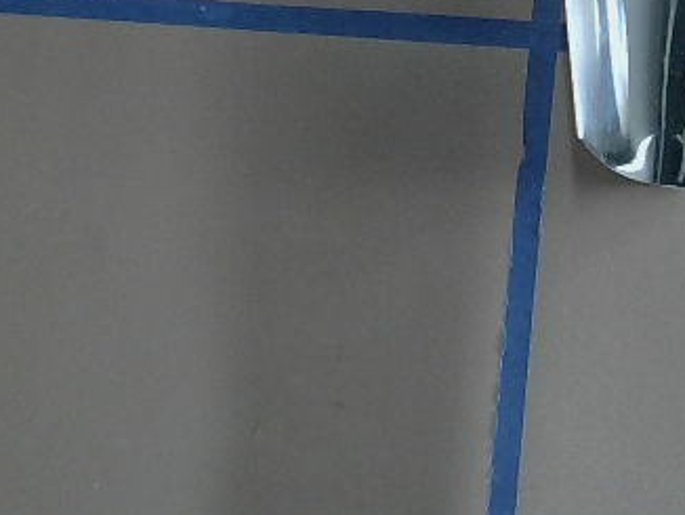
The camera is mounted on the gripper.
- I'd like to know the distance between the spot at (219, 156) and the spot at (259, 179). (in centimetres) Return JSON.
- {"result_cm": 1.8}
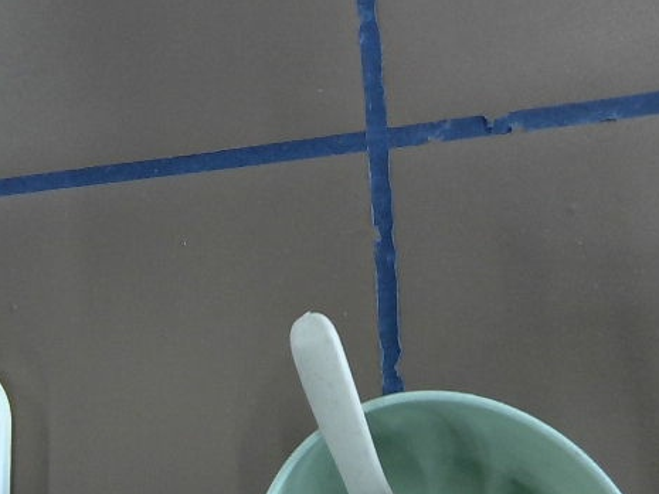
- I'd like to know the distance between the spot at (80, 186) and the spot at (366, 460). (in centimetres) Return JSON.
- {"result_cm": 20.6}
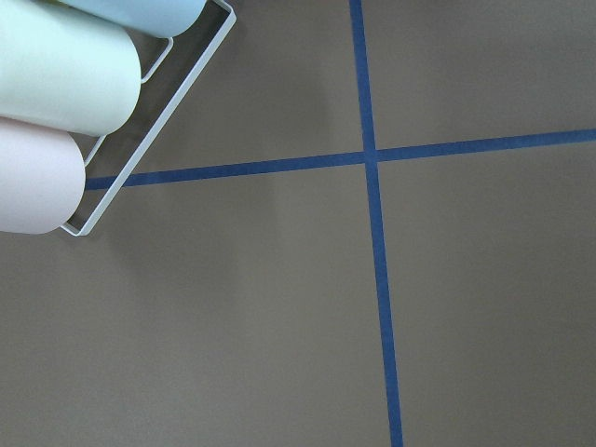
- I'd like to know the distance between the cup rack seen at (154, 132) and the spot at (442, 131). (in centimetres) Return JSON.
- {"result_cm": 23.5}
